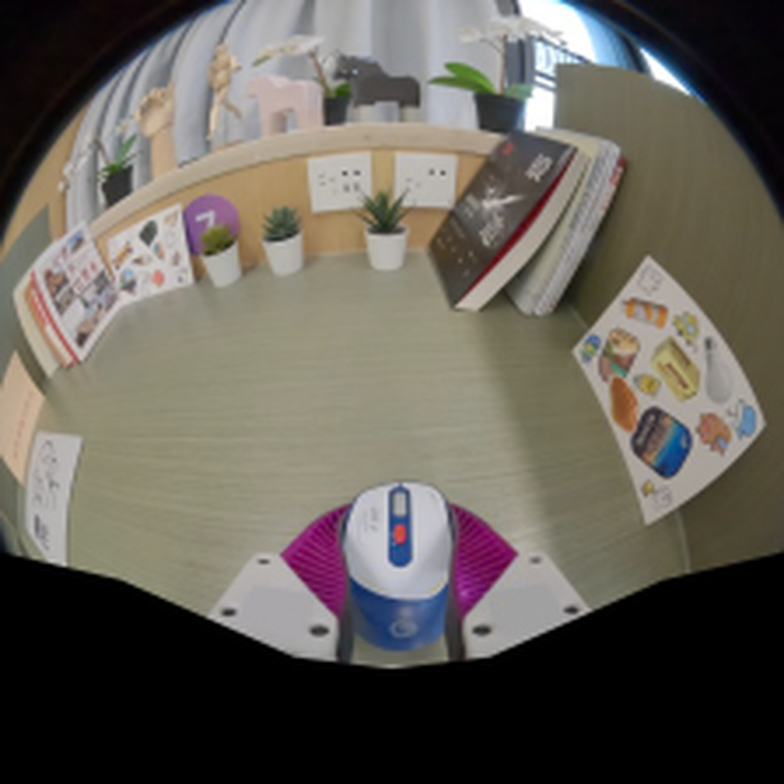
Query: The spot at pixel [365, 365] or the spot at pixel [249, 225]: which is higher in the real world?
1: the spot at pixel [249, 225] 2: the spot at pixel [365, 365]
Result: 1
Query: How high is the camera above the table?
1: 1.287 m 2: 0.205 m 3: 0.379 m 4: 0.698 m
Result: 2
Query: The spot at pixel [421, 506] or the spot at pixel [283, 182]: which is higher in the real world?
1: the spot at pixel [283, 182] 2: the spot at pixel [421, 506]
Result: 1
